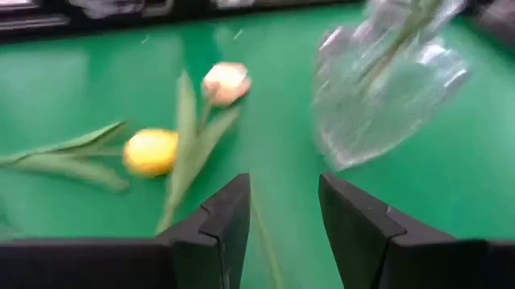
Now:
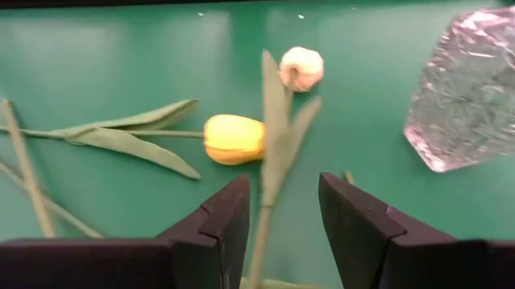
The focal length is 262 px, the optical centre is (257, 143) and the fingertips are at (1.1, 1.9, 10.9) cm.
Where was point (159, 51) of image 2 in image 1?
[107, 78]
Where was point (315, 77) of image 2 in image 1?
[238, 91]
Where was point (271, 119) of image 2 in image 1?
[182, 132]
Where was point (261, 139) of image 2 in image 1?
[174, 151]
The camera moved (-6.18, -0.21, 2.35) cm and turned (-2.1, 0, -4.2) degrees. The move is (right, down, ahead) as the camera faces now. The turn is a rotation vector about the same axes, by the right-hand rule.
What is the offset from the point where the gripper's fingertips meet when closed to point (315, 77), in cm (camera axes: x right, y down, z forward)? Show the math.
Same point in image 1: (238, 91)
Lens distortion: small
With the camera's turn undone = (238, 91) rotated by (2.1, 0, 4.2) degrees = (242, 80)
Disparity in x = 242 - 315 = -73 px
Pixels from centre = 242 - 257 = -15 px
Depth = (focal length · move right - pixels from centre · move ahead) / disparity = (262 · (-6.18) - (-15) · 2.35) / (-73) = (-1619.16 - (-35.25)) / (-73) = -1583.91 / (-73) = 21.7 cm
Right of the camera = (x - centre x) · depth / focal length = (315 - 257) · 21.7 / 262 = 4.8 cm
Down from the camera = (y - centre y) · depth / focal length = (77 - 143) · 21.7 / 262 = -5.5 cm
From the fingertips = (right, down, depth) - fingertips = (4.8, -5.5, 21.7) - (1.1, 1.9, 10.9) = (3.7, -7.4, 10.8) cm
Between the fingers? no
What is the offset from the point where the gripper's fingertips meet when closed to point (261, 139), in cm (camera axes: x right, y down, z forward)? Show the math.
Same point in image 1: (174, 151)
Lens distortion: small
With the camera's turn undone = (174, 151) rotated by (2.1, 0, 4.2) degrees = (174, 135)
Disparity in x = 174 - 261 = -87 px
Pixels from centre = 174 - 257 = -83 px
Depth = (focal length · move right - pixels from centre · move ahead) / disparity = (262 · (-6.18) - (-83) · 2.35) / (-87) = (-1619.16 - (-195.05)) / (-87) = -1424.11 / (-87) = 16.4 cm
Right of the camera = (x - centre x) · depth / focal length = (261 - 257) · 16.4 / 262 = 0.3 cm
Down from the camera = (y - centre y) · depth / focal length = (139 - 143) · 16.4 / 262 = -0.3 cm
From the fingertips = (right, down, depth) - fingertips = (0.3, -0.3, 16.4) - (1.1, 1.9, 10.9) = (-0.8, -2.2, 5.5) cm
Between the fingers? no
